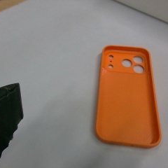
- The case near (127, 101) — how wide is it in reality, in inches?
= 3.0
